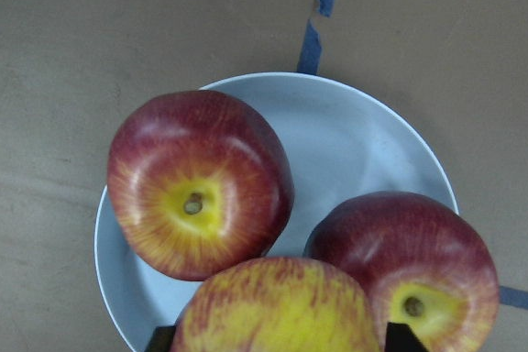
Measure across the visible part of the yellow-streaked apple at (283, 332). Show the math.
Physical size ≈ 6.0 cm
Opposite edges: (176, 332), (375, 332)
Size in the image = 375 − 176 = 199 px
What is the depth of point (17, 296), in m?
0.250
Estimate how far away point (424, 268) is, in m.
0.158
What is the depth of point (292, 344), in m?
0.114
